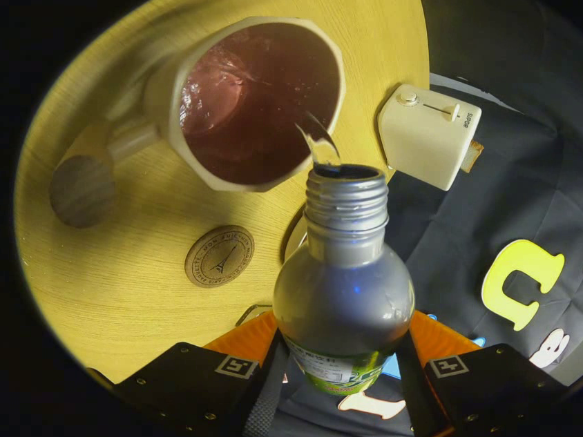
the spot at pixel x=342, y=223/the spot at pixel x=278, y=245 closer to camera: The spot at pixel x=342, y=223.
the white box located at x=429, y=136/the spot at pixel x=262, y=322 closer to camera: The spot at pixel x=262, y=322.
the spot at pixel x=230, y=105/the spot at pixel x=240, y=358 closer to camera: The spot at pixel x=240, y=358.
